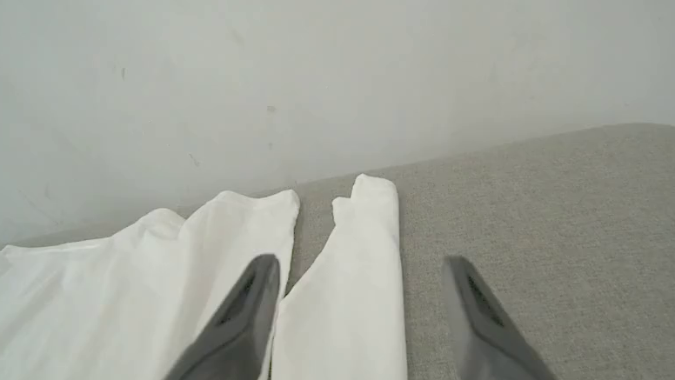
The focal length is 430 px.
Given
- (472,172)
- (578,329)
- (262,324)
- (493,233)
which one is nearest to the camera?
(262,324)

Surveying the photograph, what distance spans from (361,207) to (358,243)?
44 mm

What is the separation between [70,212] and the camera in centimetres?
65.3

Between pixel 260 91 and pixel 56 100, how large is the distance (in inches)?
10.03

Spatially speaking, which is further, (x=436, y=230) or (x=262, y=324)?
(x=436, y=230)

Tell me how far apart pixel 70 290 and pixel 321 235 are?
22.4 cm

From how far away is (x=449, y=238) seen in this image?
326 mm

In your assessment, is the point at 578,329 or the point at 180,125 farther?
the point at 180,125

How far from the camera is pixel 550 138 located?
0.438 metres

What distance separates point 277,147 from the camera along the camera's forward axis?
0.575 metres

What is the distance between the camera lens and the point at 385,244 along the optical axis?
0.321m

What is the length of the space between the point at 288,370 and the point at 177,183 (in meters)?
0.424

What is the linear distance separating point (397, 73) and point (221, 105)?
8.63 inches

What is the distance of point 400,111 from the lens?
1.774 feet

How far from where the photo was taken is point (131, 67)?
0.521 meters

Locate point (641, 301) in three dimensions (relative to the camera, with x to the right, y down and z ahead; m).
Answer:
(0.183, 0.067, 0.243)

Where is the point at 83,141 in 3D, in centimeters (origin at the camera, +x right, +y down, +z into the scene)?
(-33.2, -6.3, 58.2)

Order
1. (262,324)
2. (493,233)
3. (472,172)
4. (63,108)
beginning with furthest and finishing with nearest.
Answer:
(63,108)
(472,172)
(493,233)
(262,324)

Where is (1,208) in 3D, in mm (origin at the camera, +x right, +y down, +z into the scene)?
(-500, 28, 655)

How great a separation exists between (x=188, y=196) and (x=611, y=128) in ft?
1.784

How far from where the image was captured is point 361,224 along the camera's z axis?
0.350m

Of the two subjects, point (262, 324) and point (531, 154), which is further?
point (531, 154)

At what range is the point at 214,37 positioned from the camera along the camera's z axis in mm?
497
